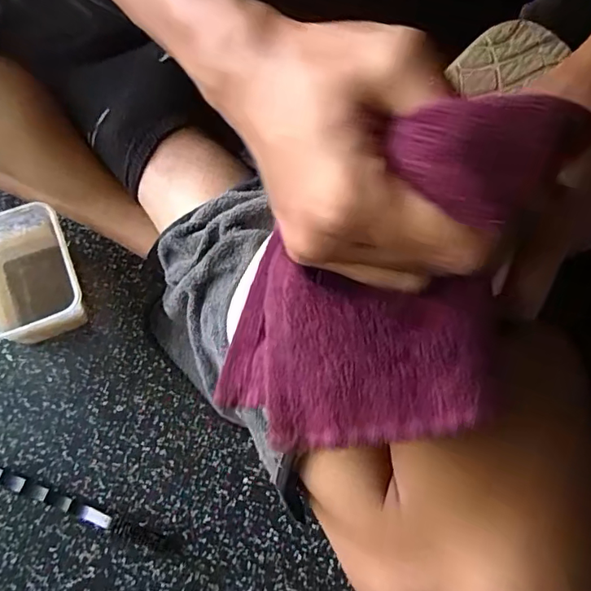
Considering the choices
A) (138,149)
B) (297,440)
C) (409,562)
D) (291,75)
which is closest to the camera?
(291,75)

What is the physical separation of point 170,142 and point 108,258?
0.469ft

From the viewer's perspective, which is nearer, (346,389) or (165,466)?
(346,389)

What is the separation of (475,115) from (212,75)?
0.118 meters

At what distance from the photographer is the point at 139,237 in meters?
0.406

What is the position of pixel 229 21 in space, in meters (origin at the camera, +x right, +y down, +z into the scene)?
(-0.028, -0.114, 0.208)

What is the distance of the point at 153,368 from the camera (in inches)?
16.41

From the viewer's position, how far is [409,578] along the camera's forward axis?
0.765ft

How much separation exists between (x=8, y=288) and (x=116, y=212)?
0.407ft

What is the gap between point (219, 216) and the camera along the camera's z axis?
306mm

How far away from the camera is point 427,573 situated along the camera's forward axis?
0.227 meters

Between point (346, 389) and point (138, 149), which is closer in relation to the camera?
point (346, 389)

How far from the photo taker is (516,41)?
0.308 metres

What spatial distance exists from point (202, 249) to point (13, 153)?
0.176m

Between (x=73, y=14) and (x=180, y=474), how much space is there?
0.368 metres

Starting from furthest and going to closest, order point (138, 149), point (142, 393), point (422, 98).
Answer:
point (142, 393) > point (138, 149) > point (422, 98)

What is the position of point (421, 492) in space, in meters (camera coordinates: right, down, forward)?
(0.059, 0.092, 0.235)

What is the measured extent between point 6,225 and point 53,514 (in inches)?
9.25

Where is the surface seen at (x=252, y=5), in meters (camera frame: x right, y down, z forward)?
(-0.018, -0.119, 0.205)

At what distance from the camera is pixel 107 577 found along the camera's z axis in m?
0.361

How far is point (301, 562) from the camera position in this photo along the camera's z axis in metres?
0.371

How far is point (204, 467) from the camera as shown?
0.392m

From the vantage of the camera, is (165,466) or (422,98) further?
(165,466)
